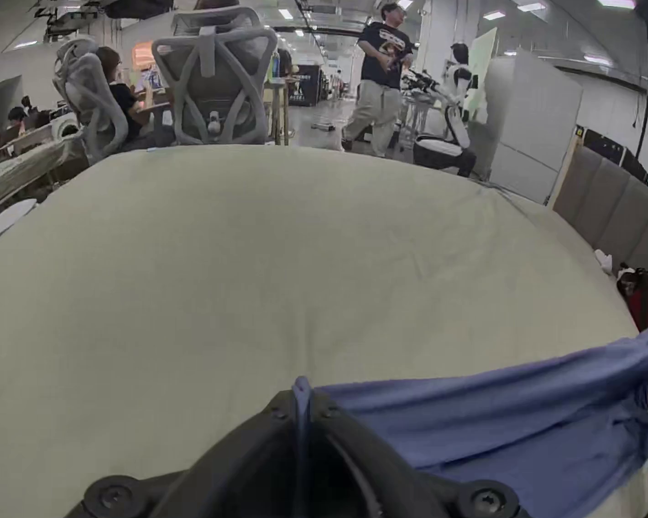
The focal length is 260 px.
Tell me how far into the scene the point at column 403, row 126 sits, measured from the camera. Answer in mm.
3444

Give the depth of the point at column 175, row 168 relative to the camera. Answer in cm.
63.5

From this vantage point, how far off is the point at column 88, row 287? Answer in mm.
257

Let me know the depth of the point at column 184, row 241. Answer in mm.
358

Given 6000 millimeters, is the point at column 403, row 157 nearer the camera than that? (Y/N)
Y

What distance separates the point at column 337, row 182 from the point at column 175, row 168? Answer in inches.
17.9

